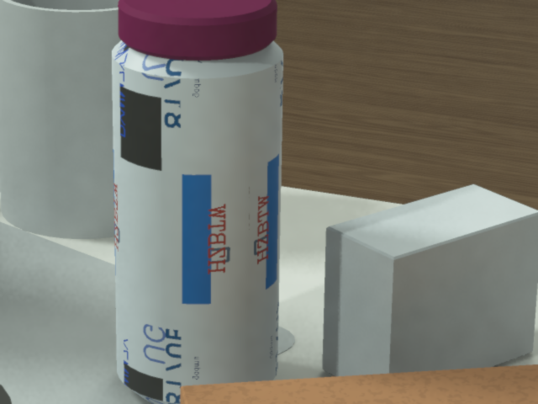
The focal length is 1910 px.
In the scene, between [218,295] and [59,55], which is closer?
[218,295]

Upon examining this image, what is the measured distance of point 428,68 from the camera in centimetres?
375.6

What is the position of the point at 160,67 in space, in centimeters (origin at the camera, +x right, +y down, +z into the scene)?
(-3.7, -4.6, 65.4)

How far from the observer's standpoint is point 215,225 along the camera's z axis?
2.200 ft

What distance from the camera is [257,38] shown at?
65.8 centimetres

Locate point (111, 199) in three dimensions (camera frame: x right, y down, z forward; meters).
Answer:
(-0.071, -0.001, 0.853)

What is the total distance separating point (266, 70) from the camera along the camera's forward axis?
0.662 m

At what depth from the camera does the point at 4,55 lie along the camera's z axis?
33.22 inches

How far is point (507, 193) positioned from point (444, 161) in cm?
17.4

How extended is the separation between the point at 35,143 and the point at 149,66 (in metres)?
0.201

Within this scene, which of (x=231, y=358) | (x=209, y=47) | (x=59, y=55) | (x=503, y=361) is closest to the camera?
(x=209, y=47)

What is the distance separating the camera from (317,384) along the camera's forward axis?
65.5 cm

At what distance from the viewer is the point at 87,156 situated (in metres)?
0.843

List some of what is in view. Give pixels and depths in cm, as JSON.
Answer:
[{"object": "box", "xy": [431, 285], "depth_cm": 70.5}]

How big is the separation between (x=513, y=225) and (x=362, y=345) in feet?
0.241

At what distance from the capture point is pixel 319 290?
80.8 cm

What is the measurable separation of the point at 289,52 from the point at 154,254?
3.183 m

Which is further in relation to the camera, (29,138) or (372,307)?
(29,138)
